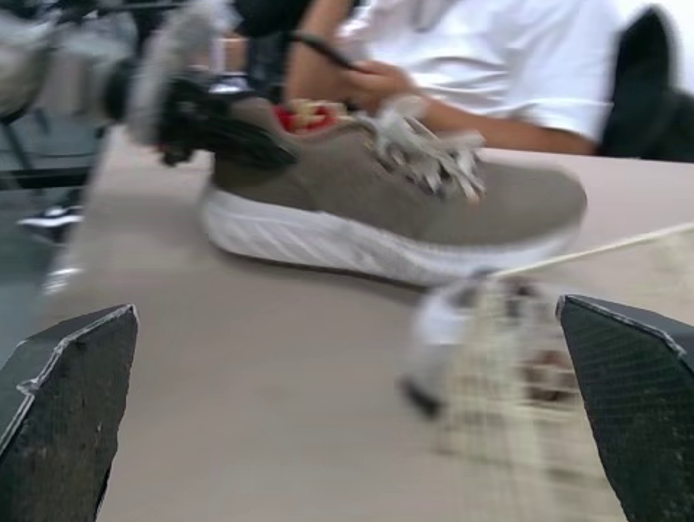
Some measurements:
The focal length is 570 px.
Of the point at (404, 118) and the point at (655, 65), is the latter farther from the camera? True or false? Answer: True.
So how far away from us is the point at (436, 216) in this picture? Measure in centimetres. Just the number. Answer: 39.0
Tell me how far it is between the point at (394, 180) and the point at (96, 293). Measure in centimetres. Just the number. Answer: 21.0
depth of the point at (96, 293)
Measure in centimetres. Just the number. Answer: 34.9
